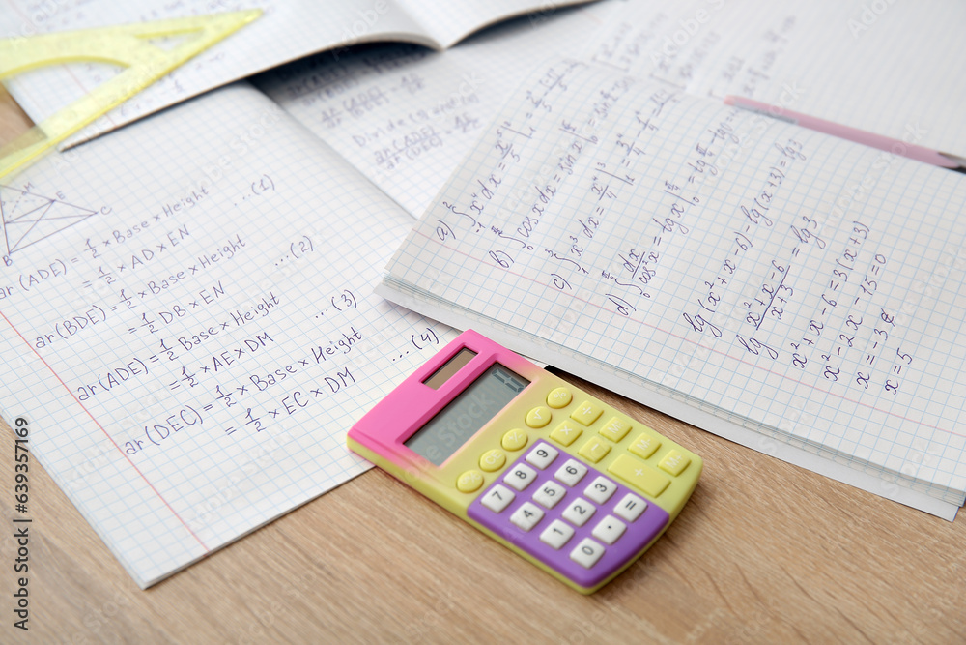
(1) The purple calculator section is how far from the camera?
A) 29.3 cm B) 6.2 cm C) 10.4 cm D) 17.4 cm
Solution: A)
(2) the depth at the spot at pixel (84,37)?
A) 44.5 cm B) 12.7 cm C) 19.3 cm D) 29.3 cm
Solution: A)
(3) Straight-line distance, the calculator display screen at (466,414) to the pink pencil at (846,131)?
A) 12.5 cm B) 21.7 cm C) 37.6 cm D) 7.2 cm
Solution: B)
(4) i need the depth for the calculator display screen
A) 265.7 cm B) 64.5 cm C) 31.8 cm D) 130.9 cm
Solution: C)
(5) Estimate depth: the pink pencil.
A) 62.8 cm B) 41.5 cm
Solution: B)
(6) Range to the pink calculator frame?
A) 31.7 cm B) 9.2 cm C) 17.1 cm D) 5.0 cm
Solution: A)
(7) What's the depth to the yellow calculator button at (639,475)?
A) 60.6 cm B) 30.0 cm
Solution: B)
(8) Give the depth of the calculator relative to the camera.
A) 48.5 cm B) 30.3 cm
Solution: B)
